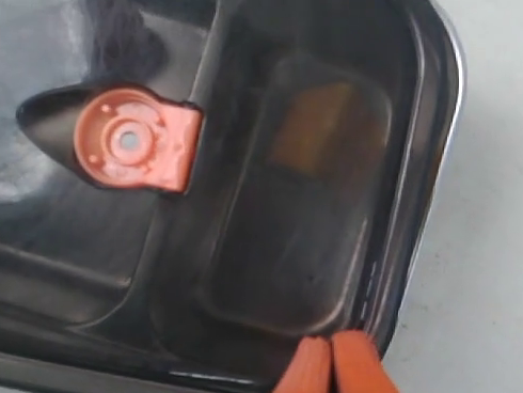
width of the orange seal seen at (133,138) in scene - 3.7 centimetres
